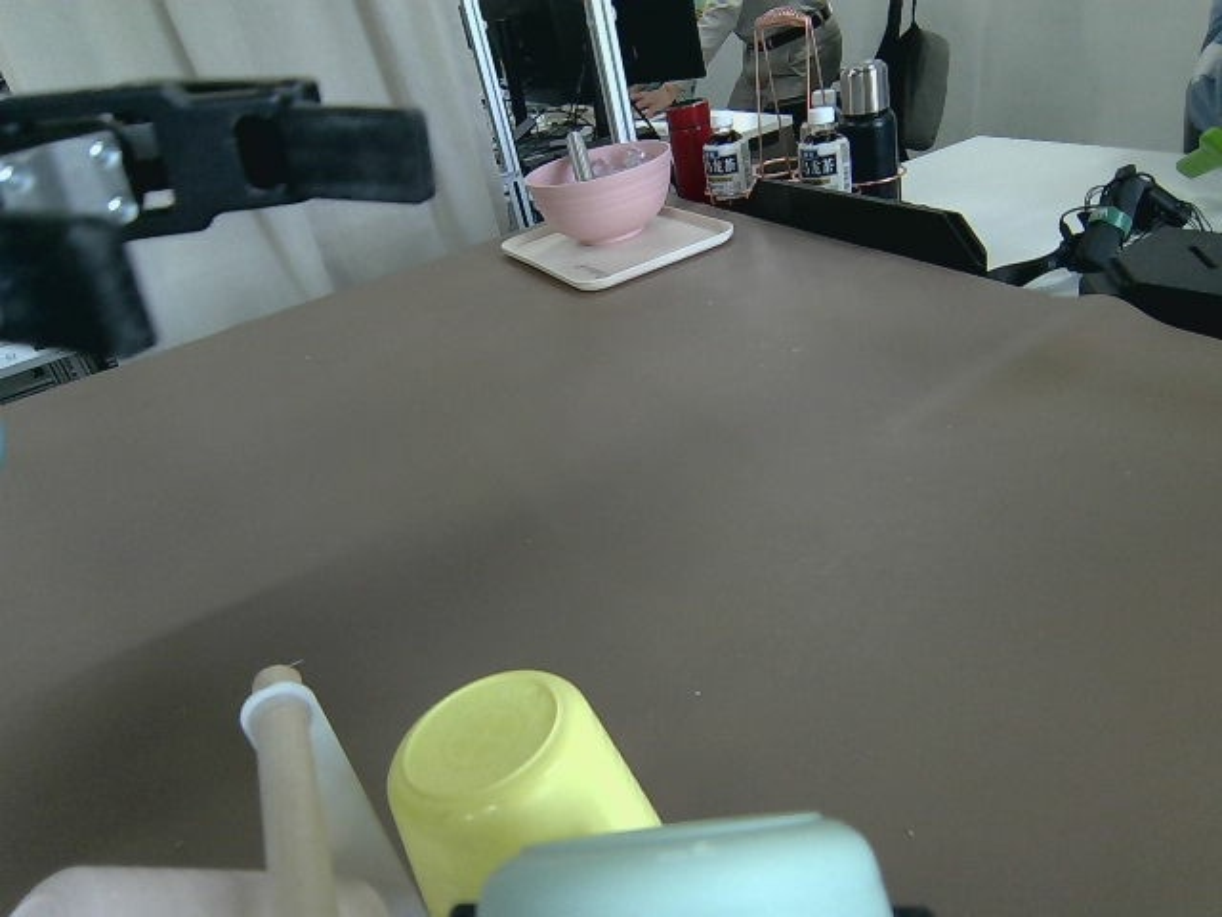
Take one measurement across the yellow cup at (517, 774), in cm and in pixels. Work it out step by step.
Physical span ≈ 6.0 cm
Edge pixels: (396, 826), (608, 735)
Span in pixels = √((608 − 396)² + (826 − 735)²) = 231 px
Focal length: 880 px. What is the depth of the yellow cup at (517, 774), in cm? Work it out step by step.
Distance from the camera = focal length × physical span ÷ span in pixels = 880 × 6.0 ÷ 231 = 22.9 cm
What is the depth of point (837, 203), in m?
0.992
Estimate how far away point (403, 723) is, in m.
0.480
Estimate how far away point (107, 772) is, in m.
0.495
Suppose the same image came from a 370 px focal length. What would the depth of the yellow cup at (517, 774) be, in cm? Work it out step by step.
Distance from the camera = focal length × physical span ÷ span in pixels = 370 × 6.0 ÷ 231 = 9.6 cm
